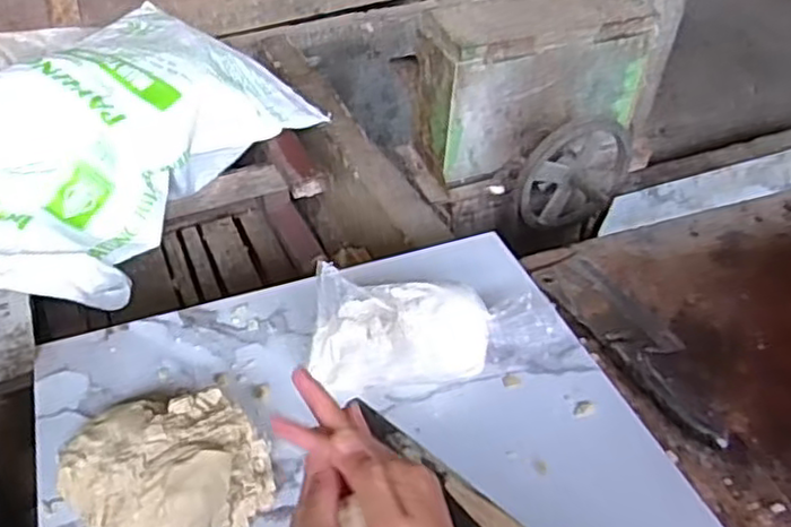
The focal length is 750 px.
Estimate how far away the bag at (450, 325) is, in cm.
67.0
